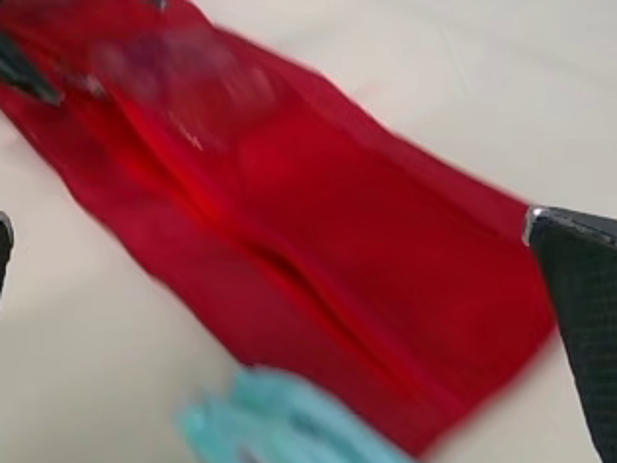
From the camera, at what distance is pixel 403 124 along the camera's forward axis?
0.433 m

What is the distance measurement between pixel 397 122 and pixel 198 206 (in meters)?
0.141

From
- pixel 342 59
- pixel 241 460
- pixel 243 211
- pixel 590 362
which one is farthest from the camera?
pixel 342 59

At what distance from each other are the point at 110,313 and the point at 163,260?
1.31 inches

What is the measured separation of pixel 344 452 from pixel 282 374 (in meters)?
0.050

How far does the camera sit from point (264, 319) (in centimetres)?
30.7

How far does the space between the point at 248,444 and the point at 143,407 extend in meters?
0.047

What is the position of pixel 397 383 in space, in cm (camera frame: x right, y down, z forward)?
(3.2, 5.6, 29.3)

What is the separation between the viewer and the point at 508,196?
390 millimetres

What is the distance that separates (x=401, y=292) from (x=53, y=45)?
244mm

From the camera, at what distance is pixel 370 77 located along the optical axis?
470 millimetres

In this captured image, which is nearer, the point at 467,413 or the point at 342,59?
the point at 467,413

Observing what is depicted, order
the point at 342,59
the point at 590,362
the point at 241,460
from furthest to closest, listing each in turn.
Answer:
the point at 342,59 → the point at 241,460 → the point at 590,362

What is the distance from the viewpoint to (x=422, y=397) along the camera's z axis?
289 mm

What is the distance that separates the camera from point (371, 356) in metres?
0.300

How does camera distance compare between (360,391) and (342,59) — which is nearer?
(360,391)

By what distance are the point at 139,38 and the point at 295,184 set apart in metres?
0.147

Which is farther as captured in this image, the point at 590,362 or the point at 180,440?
the point at 180,440

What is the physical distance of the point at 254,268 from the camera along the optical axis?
325mm

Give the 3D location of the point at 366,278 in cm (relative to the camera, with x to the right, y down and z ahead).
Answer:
(2.3, 1.9, 32.8)

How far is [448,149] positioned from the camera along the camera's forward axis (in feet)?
1.379

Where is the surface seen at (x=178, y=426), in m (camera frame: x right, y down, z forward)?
(-0.046, 0.069, 0.269)

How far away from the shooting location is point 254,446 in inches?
9.76
